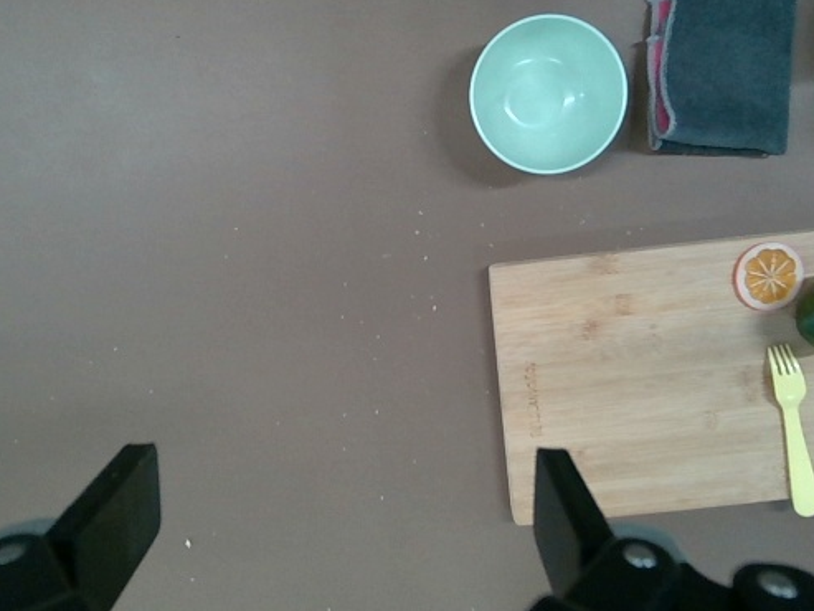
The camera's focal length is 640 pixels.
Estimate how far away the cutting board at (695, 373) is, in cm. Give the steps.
Actual size ≈ 23.7 cm
Opposite edges: (682, 245), (709, 506)
Size in pixels = √((709 - 682)² + (506 - 245)²) = 262 px
Distance = focal length × actual size / size in pixels = 640 × 23.7 / 262 = 57.9 cm
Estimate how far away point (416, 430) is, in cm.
57.8
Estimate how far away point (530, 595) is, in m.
0.594
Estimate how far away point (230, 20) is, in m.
0.539
